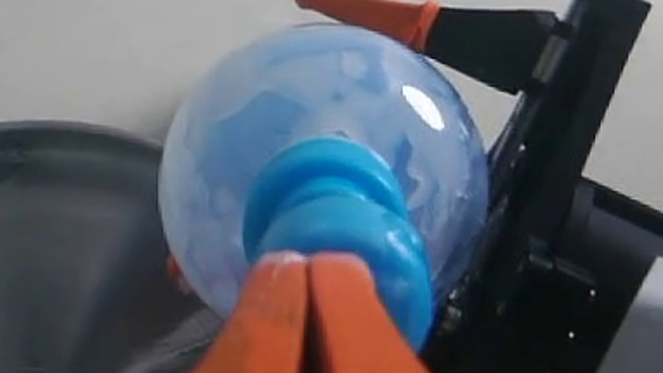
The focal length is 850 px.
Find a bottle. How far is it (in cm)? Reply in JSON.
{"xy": [349, 167], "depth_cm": 15.0}
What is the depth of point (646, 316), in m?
0.166
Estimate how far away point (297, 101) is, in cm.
18.7
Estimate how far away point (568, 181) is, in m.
0.223
